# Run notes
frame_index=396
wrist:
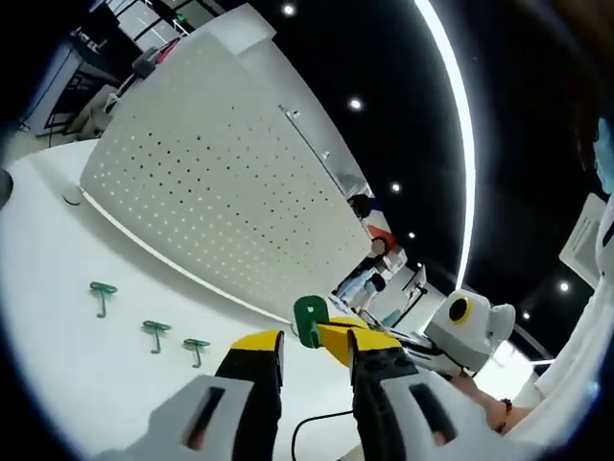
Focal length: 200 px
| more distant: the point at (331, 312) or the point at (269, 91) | the point at (269, 91) |
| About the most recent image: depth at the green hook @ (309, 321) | 0.14 metres |
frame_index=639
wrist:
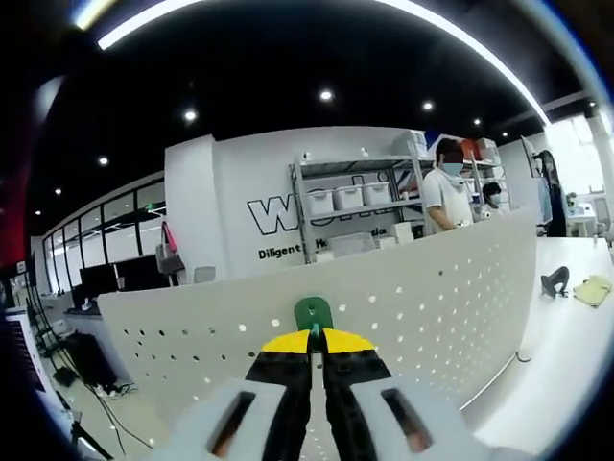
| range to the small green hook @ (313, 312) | 0.12 metres |
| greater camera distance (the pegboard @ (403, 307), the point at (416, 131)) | the point at (416, 131) |
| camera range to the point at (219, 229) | 2.15 metres |
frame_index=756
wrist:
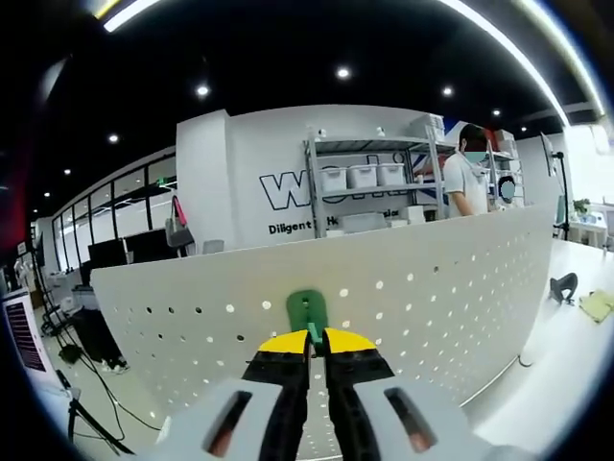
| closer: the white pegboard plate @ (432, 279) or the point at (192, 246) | the white pegboard plate @ (432, 279) |
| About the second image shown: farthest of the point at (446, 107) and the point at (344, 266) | the point at (446, 107) |
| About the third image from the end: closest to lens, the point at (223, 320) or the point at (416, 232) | the point at (223, 320) |
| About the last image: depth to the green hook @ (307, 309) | 0.12 metres |
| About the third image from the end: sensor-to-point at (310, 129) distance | 2.76 metres |
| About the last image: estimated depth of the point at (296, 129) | 2.39 metres |
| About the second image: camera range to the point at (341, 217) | 2.66 metres |
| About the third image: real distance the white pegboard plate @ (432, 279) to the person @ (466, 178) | 1.48 metres |
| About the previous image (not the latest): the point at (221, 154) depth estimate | 2.38 metres |
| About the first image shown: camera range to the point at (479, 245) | 2.78 metres |
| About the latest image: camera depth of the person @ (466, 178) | 1.12 metres |
